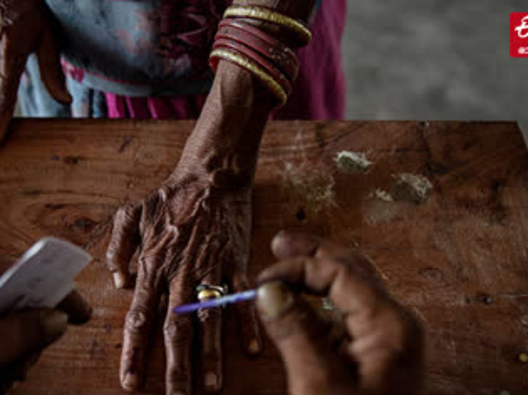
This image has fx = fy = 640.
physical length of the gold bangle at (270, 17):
6.1 centimetres
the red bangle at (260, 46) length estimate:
6.3 centimetres
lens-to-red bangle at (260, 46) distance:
46.1 centimetres
